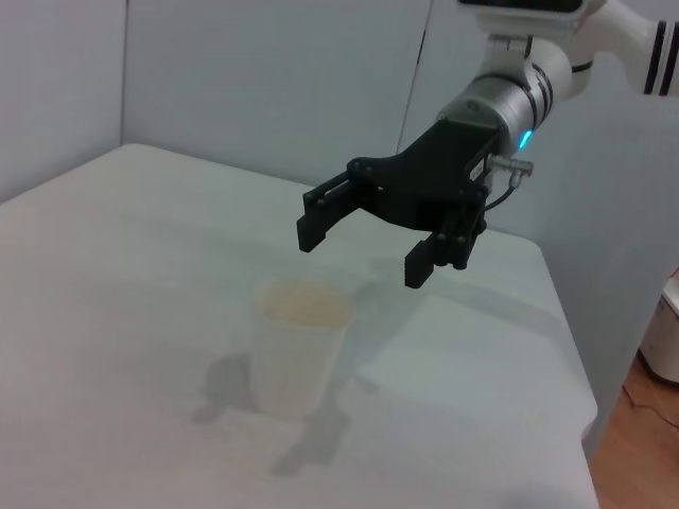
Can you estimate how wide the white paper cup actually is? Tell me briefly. Around 57 millimeters across.
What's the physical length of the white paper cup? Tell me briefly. It comes to about 96 millimeters.
